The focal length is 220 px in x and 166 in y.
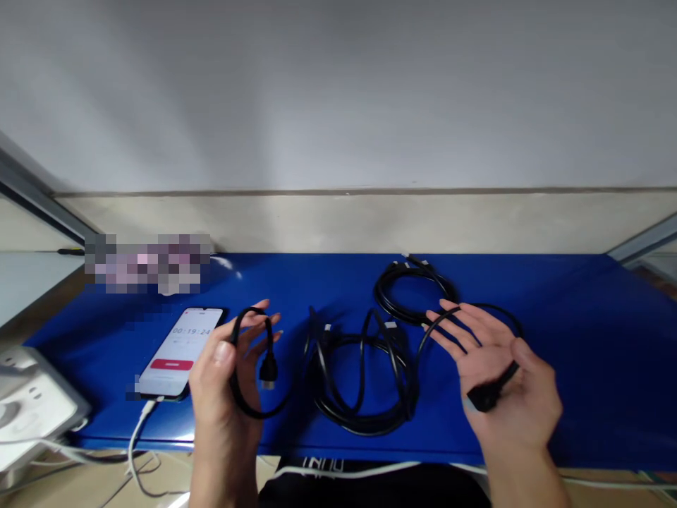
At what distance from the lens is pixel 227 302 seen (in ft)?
1.306

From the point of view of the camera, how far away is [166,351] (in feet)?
1.017

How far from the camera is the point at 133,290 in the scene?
1.172ft

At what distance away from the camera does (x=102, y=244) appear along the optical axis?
46.3 centimetres

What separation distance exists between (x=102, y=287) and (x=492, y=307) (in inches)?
22.36

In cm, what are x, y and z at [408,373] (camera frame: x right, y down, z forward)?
(9.1, 20.7, 29.7)

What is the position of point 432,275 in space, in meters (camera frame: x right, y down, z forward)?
(0.168, 0.051, 0.412)

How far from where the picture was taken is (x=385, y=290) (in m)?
0.407

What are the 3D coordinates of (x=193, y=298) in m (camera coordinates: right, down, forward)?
(-0.273, 0.112, 0.397)

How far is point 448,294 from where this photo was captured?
0.404 m

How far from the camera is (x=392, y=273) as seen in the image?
424 mm

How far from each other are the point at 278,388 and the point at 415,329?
0.223 m

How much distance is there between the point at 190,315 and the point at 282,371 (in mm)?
211

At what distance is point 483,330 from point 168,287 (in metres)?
0.503

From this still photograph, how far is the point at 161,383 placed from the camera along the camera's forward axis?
0.899 feet

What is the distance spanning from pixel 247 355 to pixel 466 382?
0.258 metres

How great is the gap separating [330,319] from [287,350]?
95 mm

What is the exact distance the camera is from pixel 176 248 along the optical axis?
0.394 metres
